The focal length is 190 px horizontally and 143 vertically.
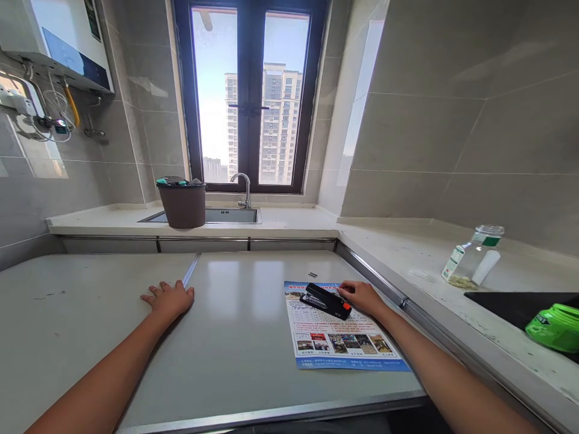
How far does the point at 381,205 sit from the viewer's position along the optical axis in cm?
107.4

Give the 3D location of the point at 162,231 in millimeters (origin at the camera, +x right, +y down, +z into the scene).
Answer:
(-591, 87, 800)

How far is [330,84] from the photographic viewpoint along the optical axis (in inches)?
43.23

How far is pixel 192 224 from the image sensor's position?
2.662ft

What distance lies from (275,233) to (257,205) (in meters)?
0.516

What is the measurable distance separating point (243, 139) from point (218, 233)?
35.53 inches

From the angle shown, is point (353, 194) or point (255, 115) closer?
point (353, 194)

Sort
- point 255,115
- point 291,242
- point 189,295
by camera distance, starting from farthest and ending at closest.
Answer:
point 255,115 → point 291,242 → point 189,295

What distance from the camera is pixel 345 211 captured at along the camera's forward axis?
1030 millimetres

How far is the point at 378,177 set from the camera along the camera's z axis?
3.295 feet

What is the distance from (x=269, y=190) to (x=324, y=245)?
0.747 m

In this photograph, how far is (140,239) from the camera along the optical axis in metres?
0.803

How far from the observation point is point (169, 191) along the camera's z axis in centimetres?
72.9

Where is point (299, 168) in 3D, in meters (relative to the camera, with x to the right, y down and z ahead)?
(0.065, -0.479, 1.404)

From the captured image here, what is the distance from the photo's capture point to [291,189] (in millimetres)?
1461

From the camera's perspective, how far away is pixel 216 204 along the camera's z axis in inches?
49.55

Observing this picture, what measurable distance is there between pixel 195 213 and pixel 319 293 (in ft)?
2.130

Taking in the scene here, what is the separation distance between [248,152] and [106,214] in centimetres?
99.3

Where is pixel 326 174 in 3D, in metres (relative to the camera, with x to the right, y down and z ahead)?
(0.254, -0.390, 1.354)

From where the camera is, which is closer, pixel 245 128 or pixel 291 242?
pixel 291 242

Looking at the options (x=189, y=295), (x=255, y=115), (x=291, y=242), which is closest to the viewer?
(x=189, y=295)

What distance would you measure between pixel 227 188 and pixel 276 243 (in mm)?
704
